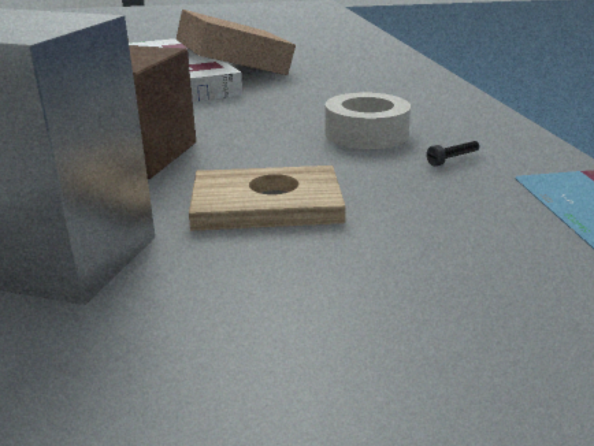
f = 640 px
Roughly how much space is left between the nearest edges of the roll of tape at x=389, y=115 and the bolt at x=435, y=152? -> Roughly 29 mm
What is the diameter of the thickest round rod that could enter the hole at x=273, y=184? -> Roughly 24 mm
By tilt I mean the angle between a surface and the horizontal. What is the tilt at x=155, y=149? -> Roughly 90 deg
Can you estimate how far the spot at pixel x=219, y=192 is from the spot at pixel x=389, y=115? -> Roughly 120 mm
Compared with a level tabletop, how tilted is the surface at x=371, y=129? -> Roughly 90 deg
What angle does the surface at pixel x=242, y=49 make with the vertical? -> Roughly 0 deg
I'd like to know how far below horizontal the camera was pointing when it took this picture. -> Roughly 28 deg
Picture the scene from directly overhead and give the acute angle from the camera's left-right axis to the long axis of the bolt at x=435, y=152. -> Roughly 29 deg
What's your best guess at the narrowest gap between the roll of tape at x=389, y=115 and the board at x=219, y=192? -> Roughly 48 mm
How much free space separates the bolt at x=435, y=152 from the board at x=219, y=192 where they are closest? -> Roughly 57 mm
